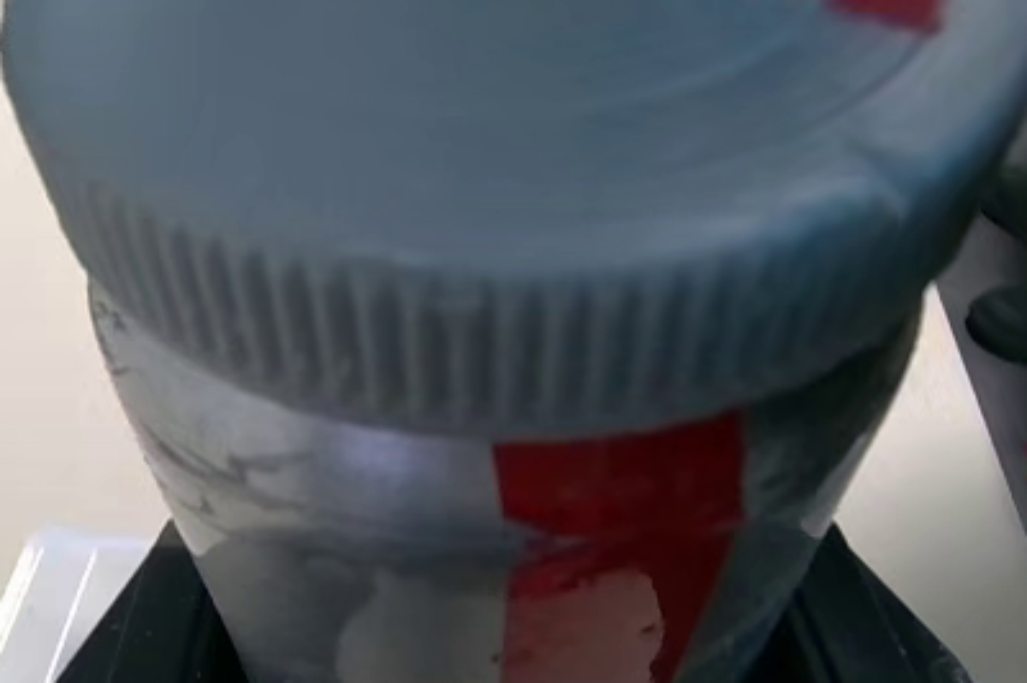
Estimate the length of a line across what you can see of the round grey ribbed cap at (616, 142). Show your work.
Real size ≈ 4.7 cm
Endpoints: (29, 142), (1002, 142)
Size in pixels = 1002 - 29 = 973 px
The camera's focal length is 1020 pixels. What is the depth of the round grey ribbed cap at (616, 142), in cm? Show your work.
Depth = focal length · real size / size in pixels = 1020 · 4.7 / 973 = 4.9 cm
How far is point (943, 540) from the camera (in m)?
0.265
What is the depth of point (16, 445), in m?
0.289
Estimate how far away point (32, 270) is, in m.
0.343
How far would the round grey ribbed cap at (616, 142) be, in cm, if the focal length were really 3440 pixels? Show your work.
Depth = focal length · real size / size in pixels = 3440 · 4.7 / 973 = 16.6 cm
